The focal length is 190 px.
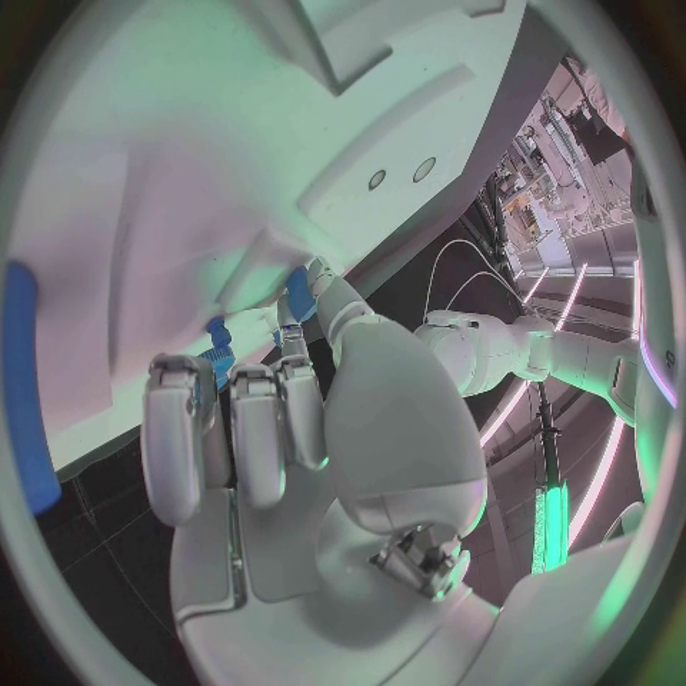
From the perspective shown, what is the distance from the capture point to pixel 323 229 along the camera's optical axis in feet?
0.354

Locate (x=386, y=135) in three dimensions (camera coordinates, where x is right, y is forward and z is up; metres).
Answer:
(0.023, 0.067, 0.076)

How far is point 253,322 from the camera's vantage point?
173 millimetres

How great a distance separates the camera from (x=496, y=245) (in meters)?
0.499

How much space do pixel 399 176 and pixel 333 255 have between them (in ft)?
0.250

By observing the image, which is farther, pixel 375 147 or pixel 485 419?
pixel 485 419

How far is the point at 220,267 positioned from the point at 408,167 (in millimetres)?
121

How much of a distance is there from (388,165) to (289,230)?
2.47 inches

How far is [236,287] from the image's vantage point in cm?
9.9

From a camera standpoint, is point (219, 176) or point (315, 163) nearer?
point (219, 176)

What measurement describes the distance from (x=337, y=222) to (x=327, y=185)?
3.2cm

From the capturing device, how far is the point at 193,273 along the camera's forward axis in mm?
73

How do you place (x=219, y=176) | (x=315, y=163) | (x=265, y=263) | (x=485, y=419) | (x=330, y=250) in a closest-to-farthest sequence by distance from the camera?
(x=219, y=176), (x=315, y=163), (x=265, y=263), (x=330, y=250), (x=485, y=419)

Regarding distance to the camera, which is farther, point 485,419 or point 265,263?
point 485,419

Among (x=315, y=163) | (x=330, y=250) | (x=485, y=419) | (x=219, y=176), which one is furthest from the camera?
(x=485, y=419)

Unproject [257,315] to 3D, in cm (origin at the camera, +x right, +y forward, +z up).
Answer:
(-7.0, 16.5, 2.0)

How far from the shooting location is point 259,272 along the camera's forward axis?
10.2cm

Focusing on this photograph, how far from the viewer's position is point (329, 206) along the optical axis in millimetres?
92

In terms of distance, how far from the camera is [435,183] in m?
0.147

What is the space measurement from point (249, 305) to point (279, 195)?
67mm

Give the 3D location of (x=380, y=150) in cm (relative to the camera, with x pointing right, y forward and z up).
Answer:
(2.2, 7.4, 7.4)

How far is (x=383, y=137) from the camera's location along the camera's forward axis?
6.8 centimetres
